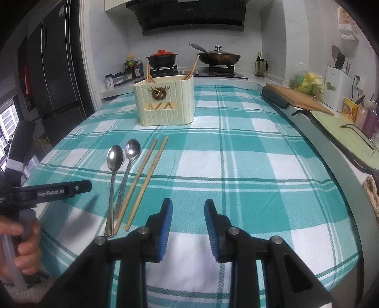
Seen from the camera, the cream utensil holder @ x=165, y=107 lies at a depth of 0.365 m.
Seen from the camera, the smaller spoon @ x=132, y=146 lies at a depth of 0.289 m.
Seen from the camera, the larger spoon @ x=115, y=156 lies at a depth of 0.270 m.
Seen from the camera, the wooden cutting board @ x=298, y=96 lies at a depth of 0.410 m.
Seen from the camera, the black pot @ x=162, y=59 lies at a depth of 0.844 m.
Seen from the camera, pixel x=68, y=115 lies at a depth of 0.867 m.
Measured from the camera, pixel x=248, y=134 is 0.341 m away.
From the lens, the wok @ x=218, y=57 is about 0.753 m away.
